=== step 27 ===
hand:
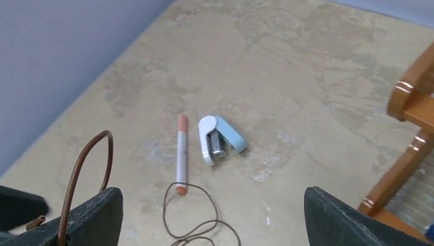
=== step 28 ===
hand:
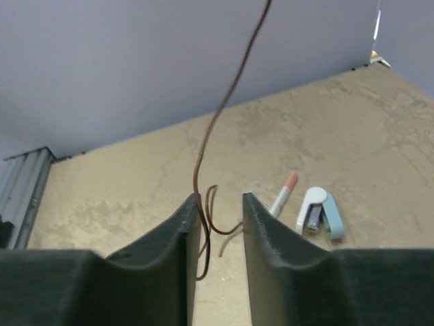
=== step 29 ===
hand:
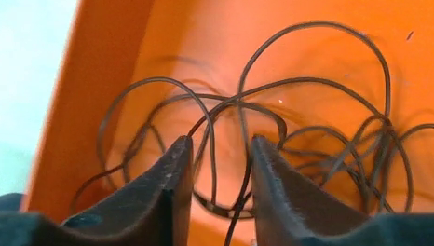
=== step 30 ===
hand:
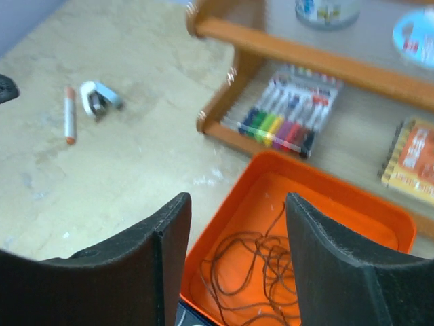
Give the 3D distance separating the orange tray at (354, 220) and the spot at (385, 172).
Just about 6.6 centimetres.
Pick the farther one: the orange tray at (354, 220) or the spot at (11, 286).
The orange tray at (354, 220) is further.
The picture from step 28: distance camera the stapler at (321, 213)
36.7 centimetres.
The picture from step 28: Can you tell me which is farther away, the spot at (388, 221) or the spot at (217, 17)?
Probably the spot at (217, 17).
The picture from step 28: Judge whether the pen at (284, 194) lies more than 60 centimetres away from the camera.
No
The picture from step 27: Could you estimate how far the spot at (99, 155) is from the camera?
That's 55.2 centimetres.
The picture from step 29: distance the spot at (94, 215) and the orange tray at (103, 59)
About 10.7 centimetres, straight-line.
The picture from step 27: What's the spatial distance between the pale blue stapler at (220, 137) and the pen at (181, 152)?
6.0 centimetres
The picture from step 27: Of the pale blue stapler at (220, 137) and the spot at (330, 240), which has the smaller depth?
The spot at (330, 240) is closer to the camera.
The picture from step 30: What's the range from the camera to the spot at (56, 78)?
It's about 57.6 centimetres away.
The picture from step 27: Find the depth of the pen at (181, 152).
Estimated at 48.8 centimetres.
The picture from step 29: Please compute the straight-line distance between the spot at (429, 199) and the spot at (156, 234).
Just about 13.7 centimetres.
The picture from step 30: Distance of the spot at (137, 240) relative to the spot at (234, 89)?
approx 37.7 centimetres
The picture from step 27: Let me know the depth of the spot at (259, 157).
About 45.0 centimetres.
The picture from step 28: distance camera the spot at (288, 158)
46.4 centimetres, roughly.
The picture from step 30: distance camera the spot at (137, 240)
Depth: 8.7 centimetres.
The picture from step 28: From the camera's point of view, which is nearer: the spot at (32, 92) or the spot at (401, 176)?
Closer: the spot at (401, 176)
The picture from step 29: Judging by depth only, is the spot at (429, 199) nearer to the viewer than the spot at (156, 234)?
No
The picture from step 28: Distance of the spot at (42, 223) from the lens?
Depth: 48.6 centimetres.
